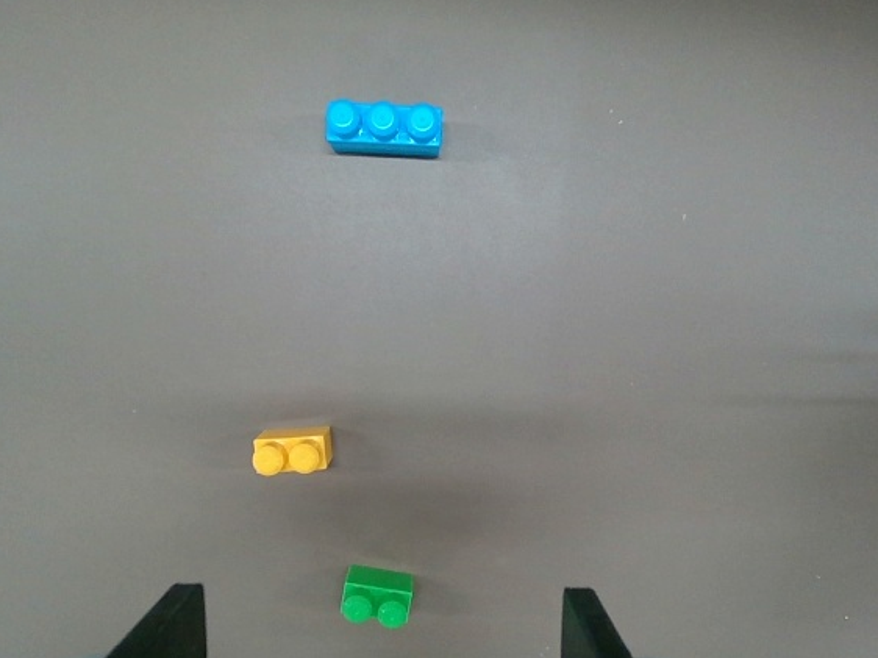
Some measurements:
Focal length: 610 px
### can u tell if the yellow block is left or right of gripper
left

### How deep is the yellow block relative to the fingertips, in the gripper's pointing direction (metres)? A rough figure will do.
about 0.36 m

